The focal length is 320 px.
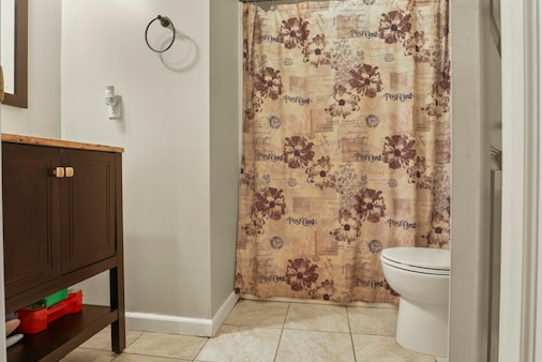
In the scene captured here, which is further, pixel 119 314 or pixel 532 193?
pixel 119 314

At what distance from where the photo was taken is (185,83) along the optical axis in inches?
62.6

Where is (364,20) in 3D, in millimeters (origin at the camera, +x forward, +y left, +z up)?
(1973, -577, 983)

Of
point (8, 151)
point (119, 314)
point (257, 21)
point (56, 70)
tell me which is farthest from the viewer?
point (257, 21)

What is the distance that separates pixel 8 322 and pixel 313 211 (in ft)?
4.94

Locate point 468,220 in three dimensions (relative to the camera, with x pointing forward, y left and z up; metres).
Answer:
(0.65, -0.40, -0.08)

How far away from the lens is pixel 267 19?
6.68 ft

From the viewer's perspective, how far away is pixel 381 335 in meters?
1.60

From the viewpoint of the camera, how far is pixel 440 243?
1.95m

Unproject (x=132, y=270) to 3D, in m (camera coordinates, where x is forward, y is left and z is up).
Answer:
(1.66, 0.71, -0.46)

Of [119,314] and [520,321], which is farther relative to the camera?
[119,314]

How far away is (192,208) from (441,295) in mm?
1193

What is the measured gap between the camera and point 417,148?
1965 mm

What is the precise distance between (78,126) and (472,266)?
1831 mm

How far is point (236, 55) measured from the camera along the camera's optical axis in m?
2.00

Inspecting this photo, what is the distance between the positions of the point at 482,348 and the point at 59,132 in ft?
6.47

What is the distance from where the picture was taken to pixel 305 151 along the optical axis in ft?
6.66

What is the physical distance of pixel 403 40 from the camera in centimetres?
193

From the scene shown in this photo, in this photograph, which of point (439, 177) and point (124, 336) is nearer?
point (124, 336)

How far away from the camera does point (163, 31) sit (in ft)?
5.26

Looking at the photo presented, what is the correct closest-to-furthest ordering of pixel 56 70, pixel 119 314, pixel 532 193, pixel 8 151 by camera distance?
pixel 532 193 → pixel 8 151 → pixel 119 314 → pixel 56 70

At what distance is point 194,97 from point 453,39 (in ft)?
3.92

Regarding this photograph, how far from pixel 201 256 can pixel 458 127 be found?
1283 mm
